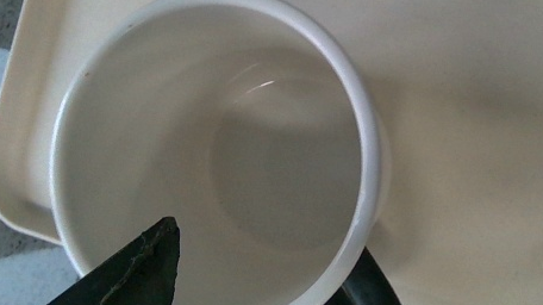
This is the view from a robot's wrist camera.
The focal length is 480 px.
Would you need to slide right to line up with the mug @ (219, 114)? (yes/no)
no
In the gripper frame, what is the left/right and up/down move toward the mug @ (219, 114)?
left 6.2 cm, then down 3.4 cm
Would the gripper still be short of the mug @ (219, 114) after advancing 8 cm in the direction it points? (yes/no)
yes
